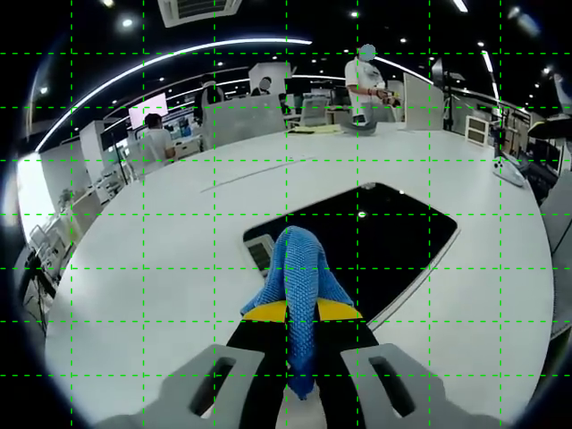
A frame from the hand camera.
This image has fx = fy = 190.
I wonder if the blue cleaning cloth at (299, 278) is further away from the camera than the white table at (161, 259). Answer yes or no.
no

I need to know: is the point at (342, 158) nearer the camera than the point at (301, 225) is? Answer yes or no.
no

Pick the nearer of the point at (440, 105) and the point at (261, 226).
point at (261, 226)

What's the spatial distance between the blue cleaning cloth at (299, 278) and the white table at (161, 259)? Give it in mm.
196

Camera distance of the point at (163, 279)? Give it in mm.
164

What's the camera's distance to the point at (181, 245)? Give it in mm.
212

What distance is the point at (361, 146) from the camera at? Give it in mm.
541

